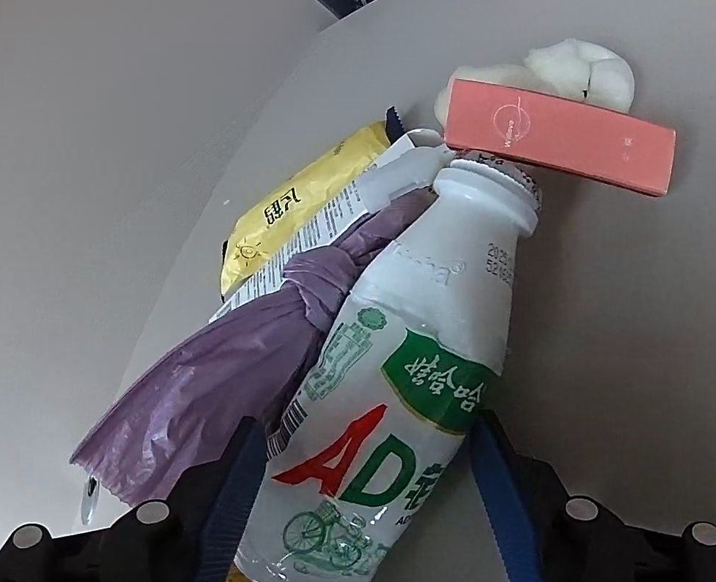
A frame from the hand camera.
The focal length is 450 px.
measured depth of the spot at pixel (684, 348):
91mm
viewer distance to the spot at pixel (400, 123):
223mm
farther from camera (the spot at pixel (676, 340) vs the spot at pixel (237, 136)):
the spot at pixel (237, 136)
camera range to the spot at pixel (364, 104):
287mm
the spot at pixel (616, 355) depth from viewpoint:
105mm
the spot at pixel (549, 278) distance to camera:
131mm
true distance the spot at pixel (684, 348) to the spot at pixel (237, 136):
470mm
